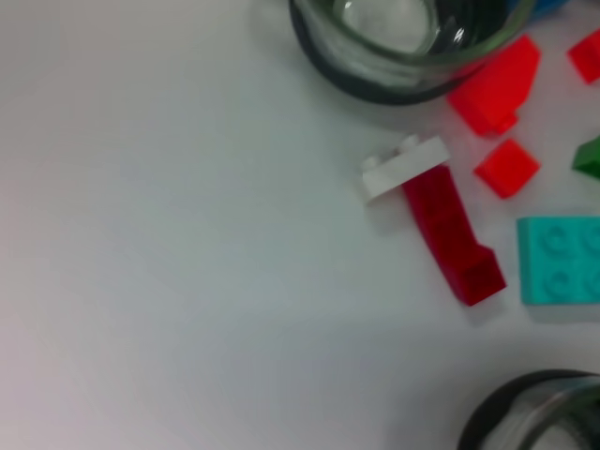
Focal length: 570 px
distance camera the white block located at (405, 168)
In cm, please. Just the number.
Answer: 20.9
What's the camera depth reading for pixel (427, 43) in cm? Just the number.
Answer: 21.9
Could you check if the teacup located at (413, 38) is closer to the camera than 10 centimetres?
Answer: no
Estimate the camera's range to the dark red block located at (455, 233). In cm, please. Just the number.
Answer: 20.4
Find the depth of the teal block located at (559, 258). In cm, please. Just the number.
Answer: 20.9
